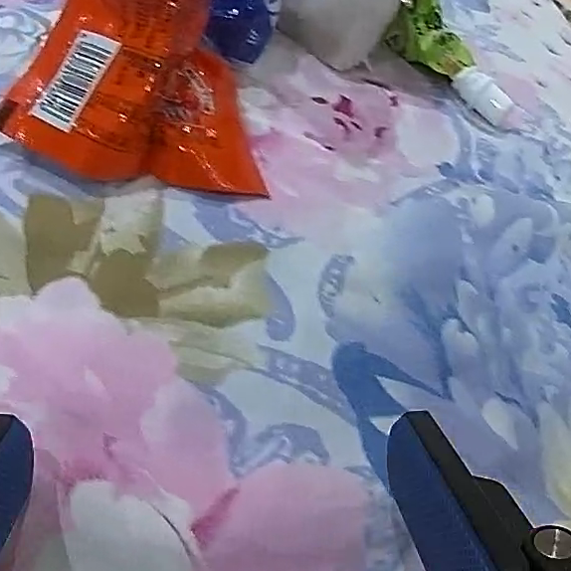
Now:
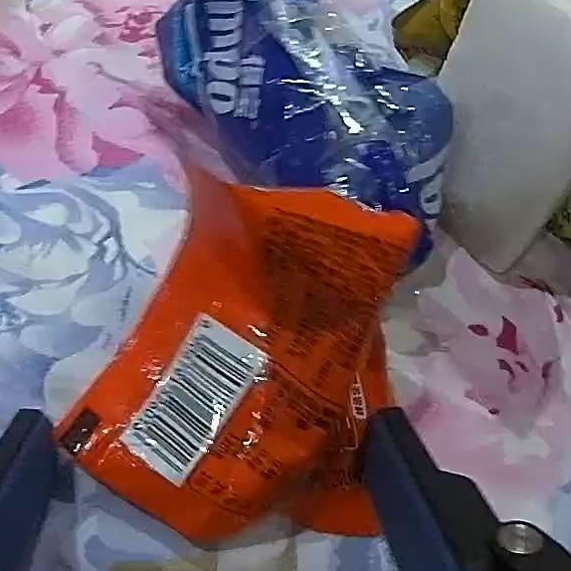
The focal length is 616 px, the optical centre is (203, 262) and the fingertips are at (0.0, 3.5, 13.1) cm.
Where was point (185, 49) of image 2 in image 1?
out of view
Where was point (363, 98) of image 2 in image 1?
out of view
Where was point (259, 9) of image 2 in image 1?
out of view
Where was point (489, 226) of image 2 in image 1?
[327, 31]
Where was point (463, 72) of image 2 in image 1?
out of view
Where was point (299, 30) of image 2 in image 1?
out of view
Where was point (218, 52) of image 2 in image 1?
out of view
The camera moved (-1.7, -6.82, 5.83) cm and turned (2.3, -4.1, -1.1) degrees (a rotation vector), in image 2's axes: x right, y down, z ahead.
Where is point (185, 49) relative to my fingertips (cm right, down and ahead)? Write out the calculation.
Match in image 1: out of view, so can't triangulate
Depth by eye ≈ 16.7 cm
Right of the camera ≈ -0.5 cm
Down from the camera ≈ -6.0 cm
Offset = (right, down, depth) - fingertips = (-0.5, -6.0, 16.7) - (0.0, 3.5, 13.1) = (-0.5, -9.5, 3.6) cm
Would closing now pinch that exact spot? no
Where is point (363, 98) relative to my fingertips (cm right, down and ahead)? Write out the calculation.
Match in image 1: out of view, so can't triangulate
Depth by eye ≈ 13.8 cm
Right of the camera ≈ 3.8 cm
Down from the camera ≈ -3.8 cm
Offset = (right, down, depth) - fingertips = (3.8, -3.8, 13.8) - (0.0, 3.5, 13.1) = (3.8, -7.3, 0.7) cm
Would closing now pinch that exact spot? no
